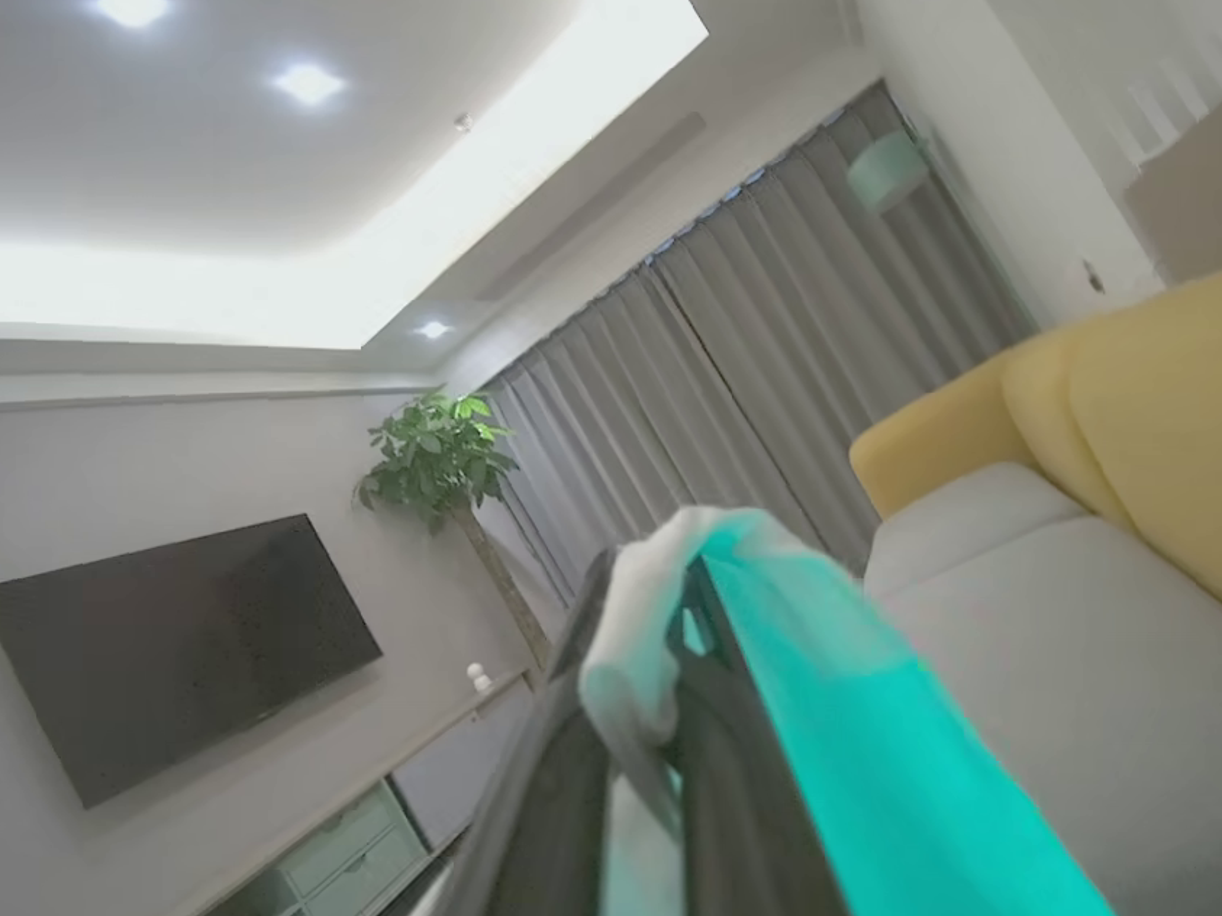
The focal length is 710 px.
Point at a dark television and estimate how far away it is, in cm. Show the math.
Location: (177, 647)
Endpoints: (29, 701), (325, 550)
Size in pixels = sqrt((325 - 29)**2 + (701 - 550)**2) = 332 px
Actual size ~ 117.3 cm
Distance = focal length * actual size / size in pixels = 710 * 117.3 / 332 = 250.9 cm
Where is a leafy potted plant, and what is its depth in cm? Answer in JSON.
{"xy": [437, 458], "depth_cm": 373.0}
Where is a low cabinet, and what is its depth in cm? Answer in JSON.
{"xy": [337, 855], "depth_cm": 226.2}
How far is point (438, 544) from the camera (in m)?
3.75
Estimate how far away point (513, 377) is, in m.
4.20
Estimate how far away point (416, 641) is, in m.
3.28
